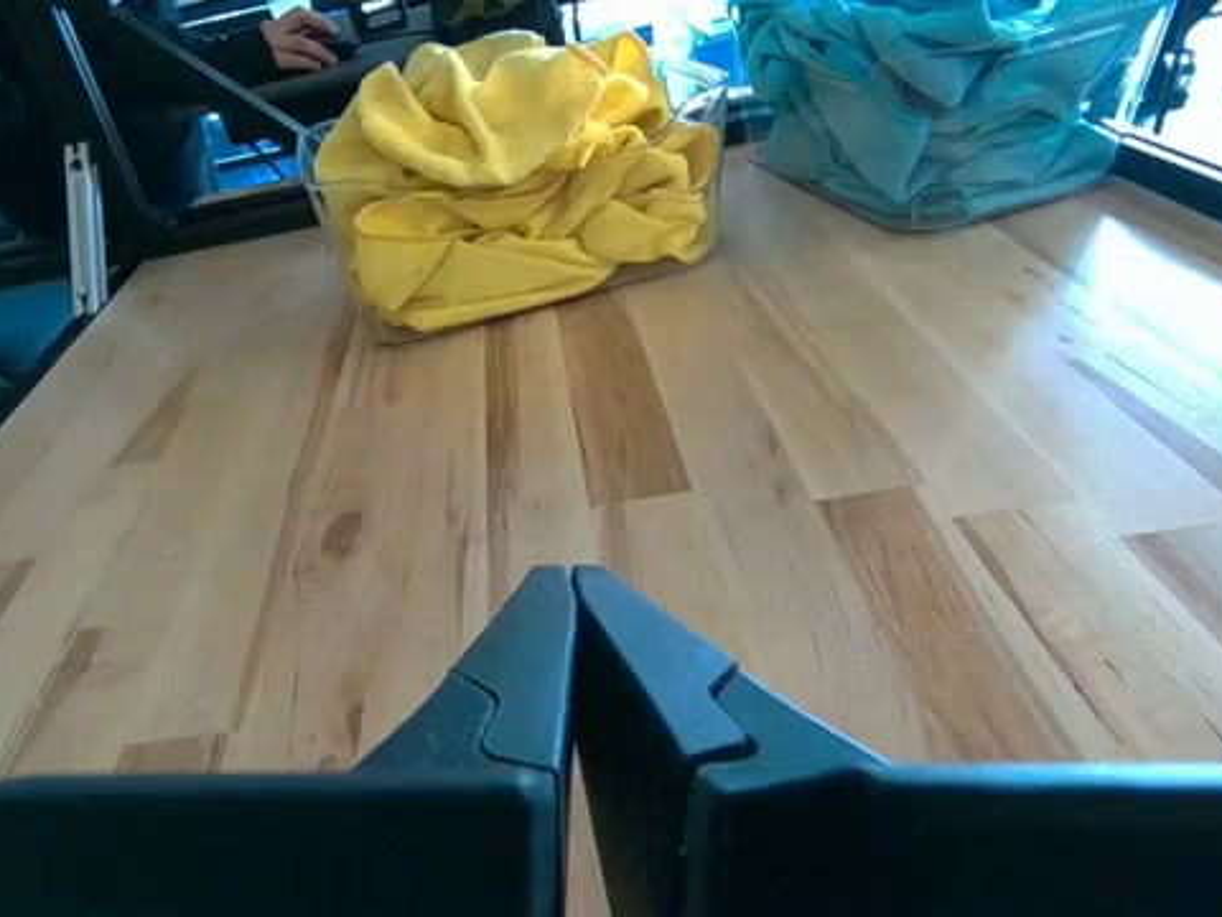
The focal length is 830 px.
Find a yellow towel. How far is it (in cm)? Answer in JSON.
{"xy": [515, 177], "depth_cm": 44.8}
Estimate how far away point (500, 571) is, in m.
0.329
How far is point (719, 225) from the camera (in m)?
0.570
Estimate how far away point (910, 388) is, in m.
0.377
